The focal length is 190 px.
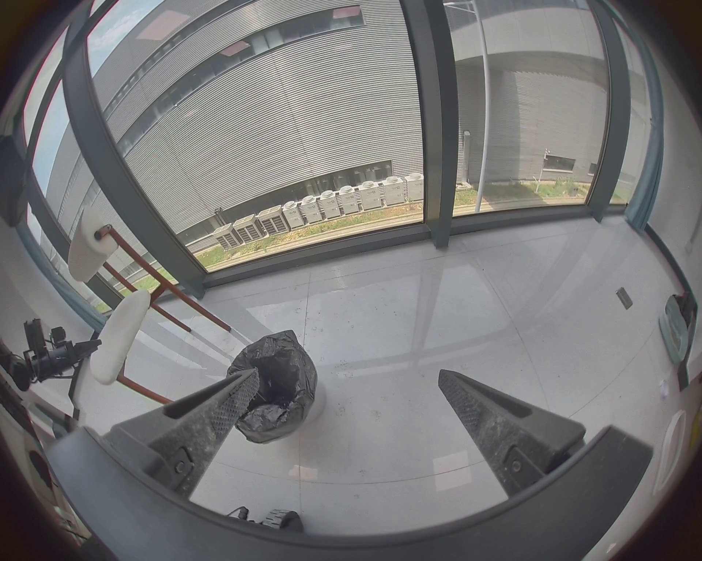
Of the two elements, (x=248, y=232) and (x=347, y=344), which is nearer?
(x=347, y=344)

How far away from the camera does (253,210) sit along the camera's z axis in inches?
32.68

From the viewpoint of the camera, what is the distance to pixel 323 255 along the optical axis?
3.163ft

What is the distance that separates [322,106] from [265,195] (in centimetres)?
44.5

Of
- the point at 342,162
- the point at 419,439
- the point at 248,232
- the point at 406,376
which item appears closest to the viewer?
the point at 419,439

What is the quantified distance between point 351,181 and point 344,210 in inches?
5.64

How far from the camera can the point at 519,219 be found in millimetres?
817

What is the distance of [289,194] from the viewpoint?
791 millimetres

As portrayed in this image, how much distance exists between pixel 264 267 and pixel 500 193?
1.353 m

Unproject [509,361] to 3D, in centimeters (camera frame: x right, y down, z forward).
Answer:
(52.1, 26.4, 47.9)

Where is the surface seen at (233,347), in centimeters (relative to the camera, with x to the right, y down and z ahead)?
(-53.5, 30.3, 75.7)

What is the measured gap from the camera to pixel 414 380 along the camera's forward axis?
0.537 m

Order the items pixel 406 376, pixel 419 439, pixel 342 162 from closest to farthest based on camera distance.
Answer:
pixel 419 439 → pixel 406 376 → pixel 342 162

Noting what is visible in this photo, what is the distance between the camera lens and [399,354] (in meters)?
0.602

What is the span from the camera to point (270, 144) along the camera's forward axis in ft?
2.053

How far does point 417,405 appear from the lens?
0.488 metres

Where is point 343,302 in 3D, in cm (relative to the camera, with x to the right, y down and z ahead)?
(-3.3, 8.8, 79.3)

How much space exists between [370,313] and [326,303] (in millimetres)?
200

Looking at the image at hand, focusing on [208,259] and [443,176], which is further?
[208,259]

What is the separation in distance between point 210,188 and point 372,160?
2.454ft

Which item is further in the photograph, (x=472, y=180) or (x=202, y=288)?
(x=202, y=288)

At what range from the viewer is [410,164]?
72.0 centimetres

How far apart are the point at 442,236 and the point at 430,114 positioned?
1.685ft
